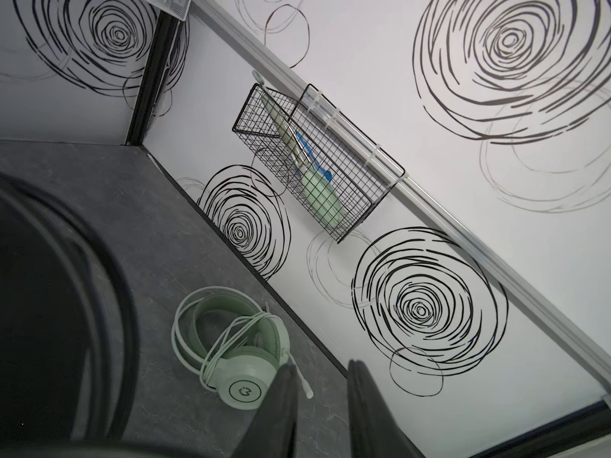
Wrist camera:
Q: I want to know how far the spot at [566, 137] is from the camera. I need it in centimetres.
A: 38.1
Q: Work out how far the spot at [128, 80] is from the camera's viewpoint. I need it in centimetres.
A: 71.3
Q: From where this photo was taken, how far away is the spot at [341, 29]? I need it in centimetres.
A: 50.9
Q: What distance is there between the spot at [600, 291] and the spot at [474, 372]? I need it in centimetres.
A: 26.5
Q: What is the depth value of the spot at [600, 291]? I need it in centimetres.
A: 40.0
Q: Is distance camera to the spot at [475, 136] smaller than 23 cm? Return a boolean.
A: False
